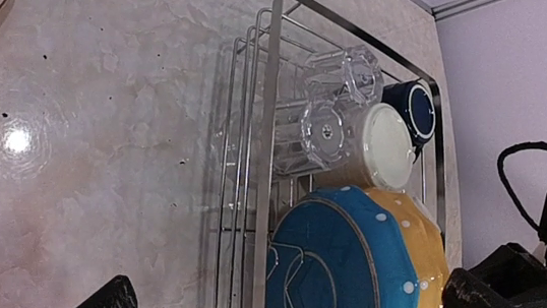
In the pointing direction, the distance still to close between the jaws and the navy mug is 32.3 cm.
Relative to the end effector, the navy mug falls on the right.
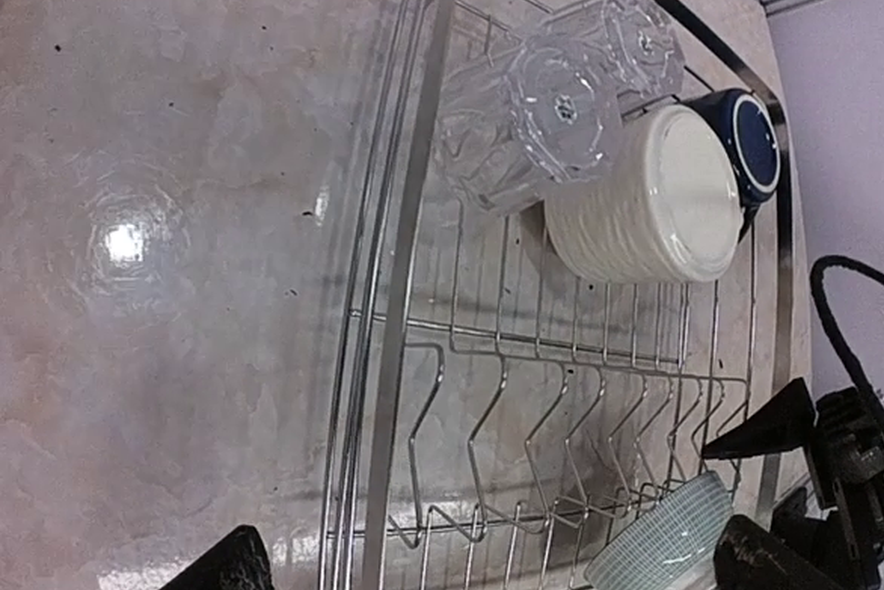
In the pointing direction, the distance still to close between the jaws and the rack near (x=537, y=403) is 21.3 cm.
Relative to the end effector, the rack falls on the right.
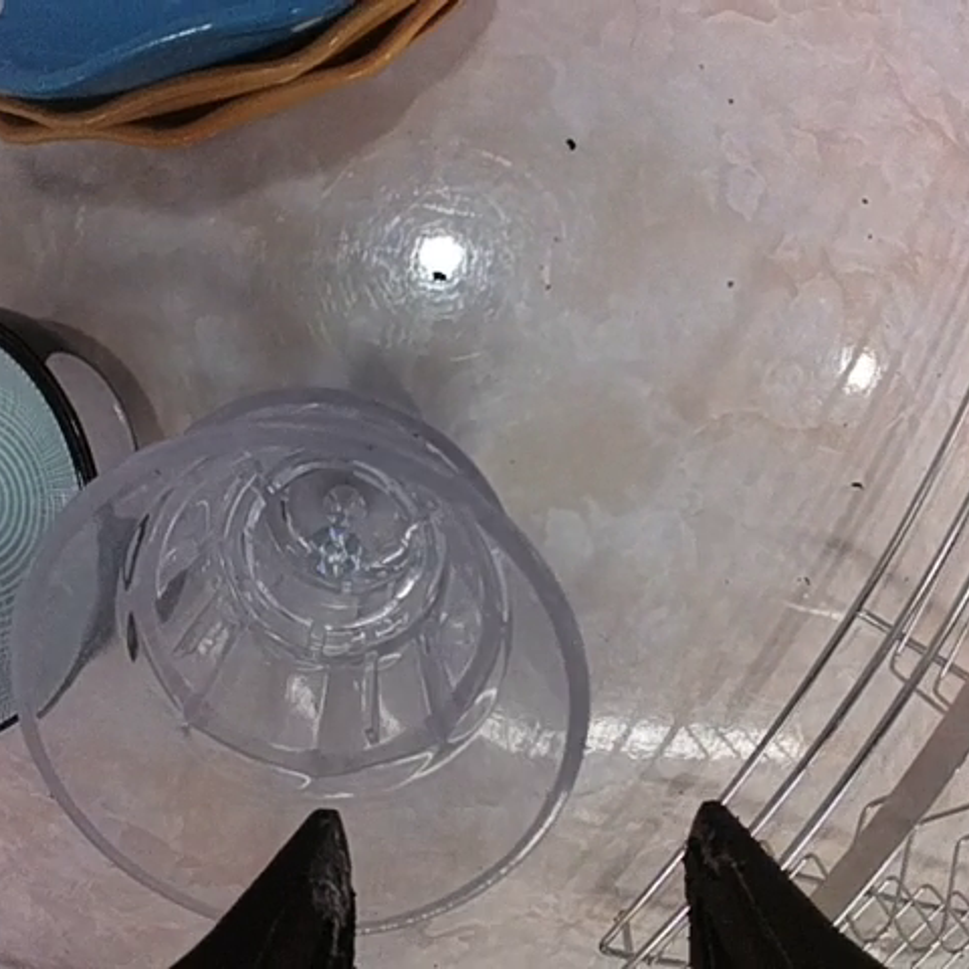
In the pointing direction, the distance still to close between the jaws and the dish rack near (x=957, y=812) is 12.7 cm.
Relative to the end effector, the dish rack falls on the right.
